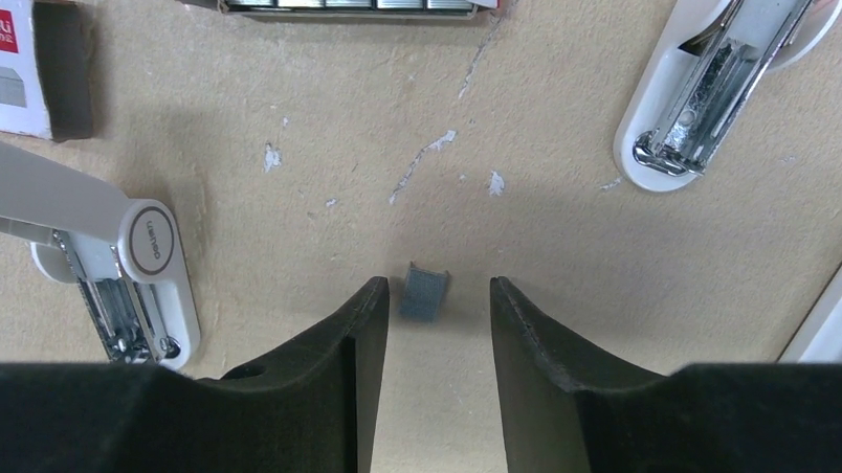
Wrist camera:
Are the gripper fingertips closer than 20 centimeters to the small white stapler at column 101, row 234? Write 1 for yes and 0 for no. 1
